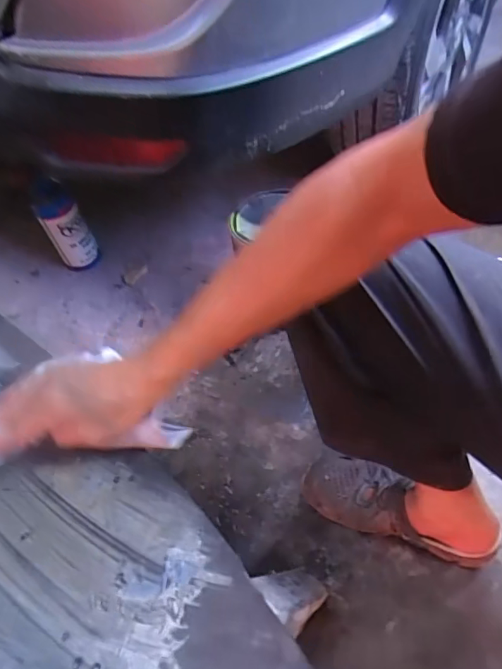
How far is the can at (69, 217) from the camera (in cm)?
99.5
